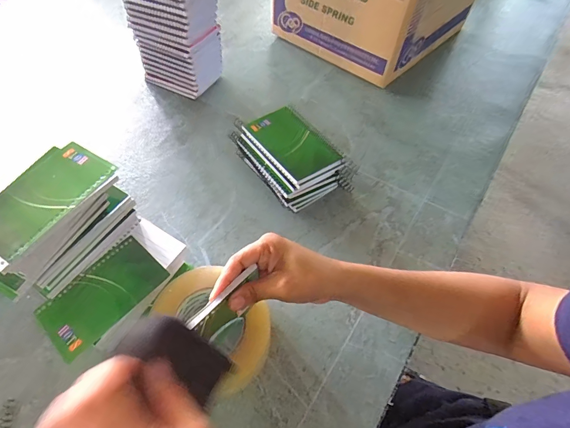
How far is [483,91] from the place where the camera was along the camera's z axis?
66.0 cm

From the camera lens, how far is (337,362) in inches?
15.35

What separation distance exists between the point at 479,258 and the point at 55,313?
5.750ft

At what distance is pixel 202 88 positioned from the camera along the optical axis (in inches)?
24.47

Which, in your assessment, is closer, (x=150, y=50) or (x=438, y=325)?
(x=438, y=325)

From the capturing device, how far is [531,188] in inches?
69.32

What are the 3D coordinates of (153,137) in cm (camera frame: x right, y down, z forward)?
(-23.0, -13.3, 58.0)

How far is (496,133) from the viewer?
24.51 inches

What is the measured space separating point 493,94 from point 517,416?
0.570m

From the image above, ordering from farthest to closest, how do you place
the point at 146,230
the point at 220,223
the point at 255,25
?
the point at 255,25, the point at 220,223, the point at 146,230

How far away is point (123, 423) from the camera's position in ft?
0.552

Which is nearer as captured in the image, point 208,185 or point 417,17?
point 208,185

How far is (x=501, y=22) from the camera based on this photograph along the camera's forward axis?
34.65 inches

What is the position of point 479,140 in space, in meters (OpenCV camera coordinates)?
(0.320, -0.123, 0.613)

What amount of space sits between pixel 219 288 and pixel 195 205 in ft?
0.732

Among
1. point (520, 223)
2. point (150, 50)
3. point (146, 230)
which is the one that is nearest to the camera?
point (146, 230)

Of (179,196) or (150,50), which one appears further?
(150,50)

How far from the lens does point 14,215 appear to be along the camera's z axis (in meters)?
0.304

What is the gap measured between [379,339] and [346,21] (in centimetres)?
52.2

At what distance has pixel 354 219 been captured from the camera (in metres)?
0.494

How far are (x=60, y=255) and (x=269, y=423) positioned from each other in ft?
0.911

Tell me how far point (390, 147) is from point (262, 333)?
0.356m

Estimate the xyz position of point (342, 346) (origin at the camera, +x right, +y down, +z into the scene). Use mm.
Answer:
(63, 150, 401)
